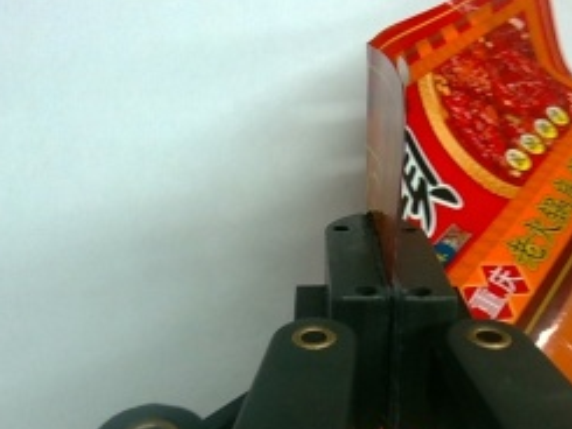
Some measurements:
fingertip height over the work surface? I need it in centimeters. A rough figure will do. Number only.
2
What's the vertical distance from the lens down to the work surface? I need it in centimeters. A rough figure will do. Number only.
11
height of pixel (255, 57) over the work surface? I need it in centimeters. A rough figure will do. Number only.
0
